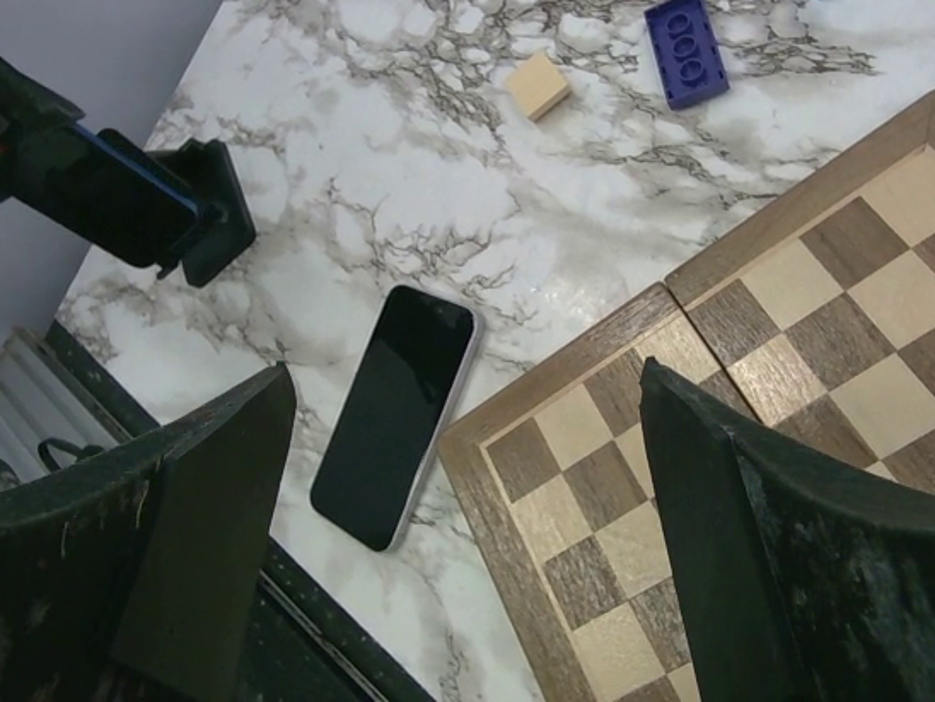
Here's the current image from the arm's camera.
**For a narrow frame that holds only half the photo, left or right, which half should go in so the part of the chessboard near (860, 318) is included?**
right

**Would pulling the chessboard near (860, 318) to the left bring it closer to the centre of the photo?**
yes

